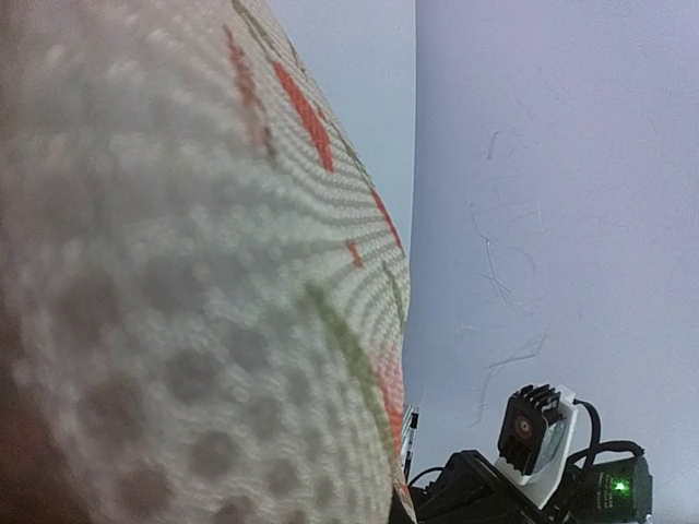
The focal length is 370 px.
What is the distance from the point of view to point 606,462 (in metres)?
0.202

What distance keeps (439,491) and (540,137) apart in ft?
1.555

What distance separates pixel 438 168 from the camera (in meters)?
0.529

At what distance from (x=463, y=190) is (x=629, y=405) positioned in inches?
18.52

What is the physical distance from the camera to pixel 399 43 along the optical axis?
0.384 metres

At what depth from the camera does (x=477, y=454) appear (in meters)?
0.238

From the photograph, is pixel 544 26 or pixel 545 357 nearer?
pixel 544 26

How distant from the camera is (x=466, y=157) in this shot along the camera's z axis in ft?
1.681

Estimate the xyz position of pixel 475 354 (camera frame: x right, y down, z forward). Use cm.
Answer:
(21.6, 15.6, 55.8)

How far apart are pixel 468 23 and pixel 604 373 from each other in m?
0.593

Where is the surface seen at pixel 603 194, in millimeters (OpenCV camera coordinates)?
(381, -89, 445)

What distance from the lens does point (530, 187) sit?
48.6 cm

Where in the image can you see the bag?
(198, 274)

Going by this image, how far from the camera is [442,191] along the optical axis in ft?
1.749

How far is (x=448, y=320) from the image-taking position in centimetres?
56.5

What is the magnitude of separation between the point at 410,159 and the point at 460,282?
0.202 meters

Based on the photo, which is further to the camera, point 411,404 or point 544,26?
point 411,404
